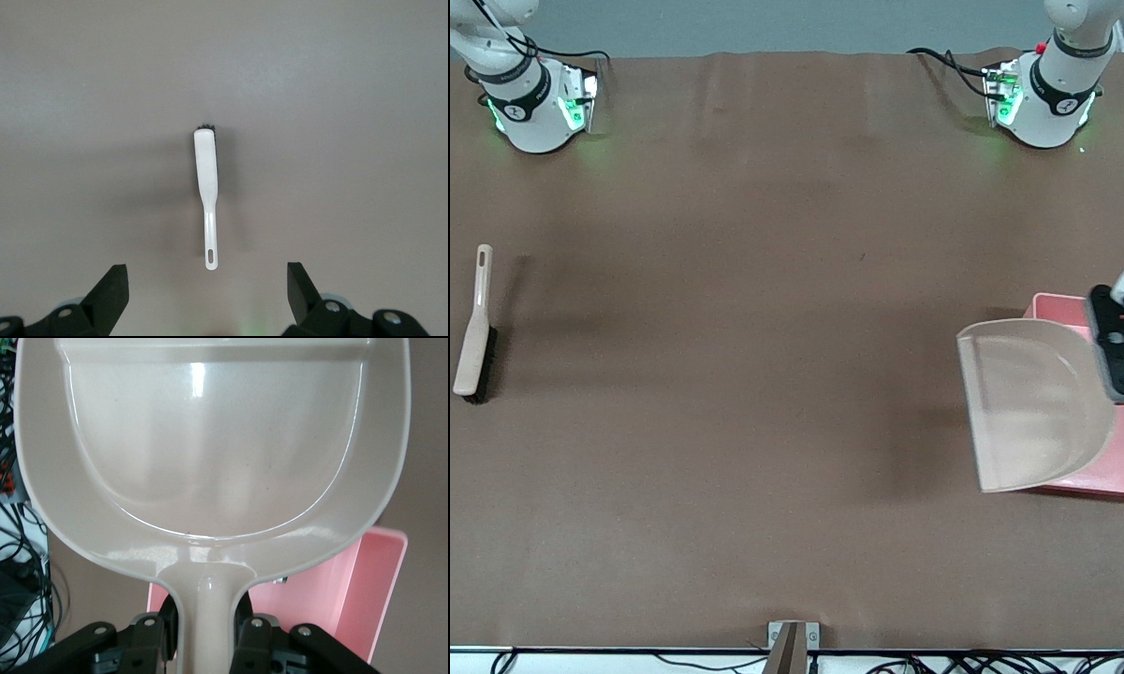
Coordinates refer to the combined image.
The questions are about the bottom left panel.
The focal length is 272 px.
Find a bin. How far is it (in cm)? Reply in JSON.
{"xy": [351, 596], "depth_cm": 43.2}
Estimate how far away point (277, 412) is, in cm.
18.9
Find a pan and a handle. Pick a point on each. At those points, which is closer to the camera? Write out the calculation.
Pan: pixel (211, 451), depth: about 19.3 cm
Handle: pixel (205, 618), depth: about 12.9 cm
Depths: 12.9 < 19.3
Closer: handle
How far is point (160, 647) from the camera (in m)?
0.096
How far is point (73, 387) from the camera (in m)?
0.190
